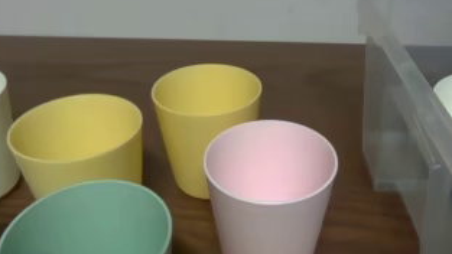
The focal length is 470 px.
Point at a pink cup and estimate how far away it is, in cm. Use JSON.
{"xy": [270, 156], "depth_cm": 30.4}
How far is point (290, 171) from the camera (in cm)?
30.3
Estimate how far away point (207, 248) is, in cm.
31.3
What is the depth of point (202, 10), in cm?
57.9
